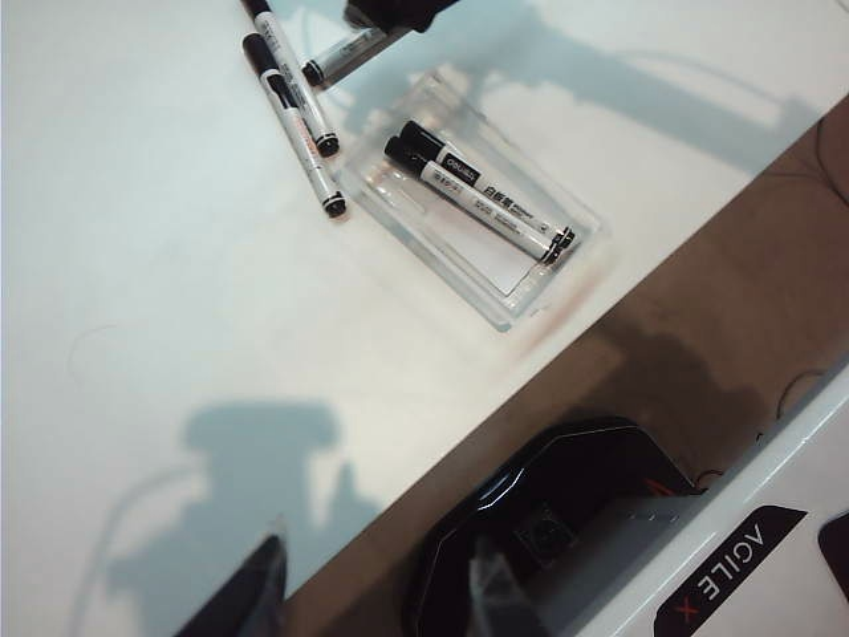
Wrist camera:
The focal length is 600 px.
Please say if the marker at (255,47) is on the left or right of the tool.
left

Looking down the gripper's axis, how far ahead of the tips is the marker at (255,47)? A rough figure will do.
16 in

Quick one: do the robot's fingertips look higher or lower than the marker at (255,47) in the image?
lower

